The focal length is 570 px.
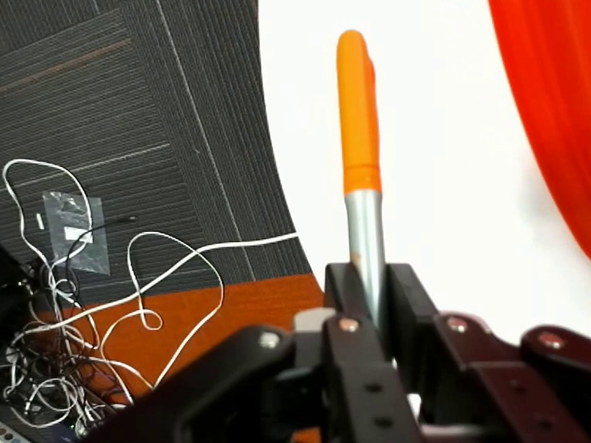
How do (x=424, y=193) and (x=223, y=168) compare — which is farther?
(x=223, y=168)

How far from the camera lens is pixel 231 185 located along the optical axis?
114.0 cm

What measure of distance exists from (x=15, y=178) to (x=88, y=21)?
0.441 metres

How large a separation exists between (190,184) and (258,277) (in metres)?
0.244

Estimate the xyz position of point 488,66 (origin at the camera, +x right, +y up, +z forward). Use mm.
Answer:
(83, 67, 254)

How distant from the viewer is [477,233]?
0.282m

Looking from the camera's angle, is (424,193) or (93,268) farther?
(93,268)

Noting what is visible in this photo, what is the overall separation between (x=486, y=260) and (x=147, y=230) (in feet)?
3.450

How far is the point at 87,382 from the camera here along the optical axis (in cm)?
155.3

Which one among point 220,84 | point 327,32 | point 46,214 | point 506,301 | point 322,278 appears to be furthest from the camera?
point 46,214

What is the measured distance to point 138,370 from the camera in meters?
1.453

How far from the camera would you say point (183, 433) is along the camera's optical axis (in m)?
0.091

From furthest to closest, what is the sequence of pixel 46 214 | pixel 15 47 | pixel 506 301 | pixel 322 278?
1. pixel 46 214
2. pixel 15 47
3. pixel 322 278
4. pixel 506 301

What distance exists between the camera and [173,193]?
3.898 feet

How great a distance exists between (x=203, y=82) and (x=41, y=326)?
87.5 centimetres

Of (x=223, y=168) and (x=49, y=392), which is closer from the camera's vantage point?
(x=223, y=168)

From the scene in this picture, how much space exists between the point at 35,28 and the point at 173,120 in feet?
1.118

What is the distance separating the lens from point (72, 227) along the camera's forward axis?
1316 millimetres

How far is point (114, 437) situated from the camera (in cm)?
8.9

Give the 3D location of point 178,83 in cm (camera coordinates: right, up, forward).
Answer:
(-22.6, 26.4, 108.8)

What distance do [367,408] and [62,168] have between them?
4.208 feet

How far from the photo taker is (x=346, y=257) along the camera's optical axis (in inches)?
12.22

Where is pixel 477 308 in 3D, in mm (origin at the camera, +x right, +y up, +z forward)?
(93, -45, 296)
